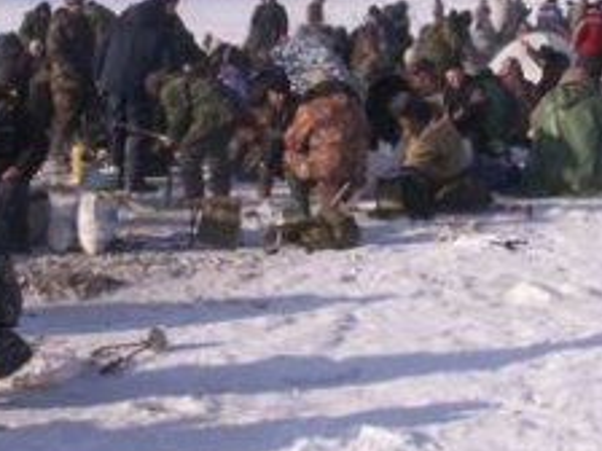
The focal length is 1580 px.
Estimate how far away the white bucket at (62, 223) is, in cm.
1037.5
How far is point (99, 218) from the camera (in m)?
10.12
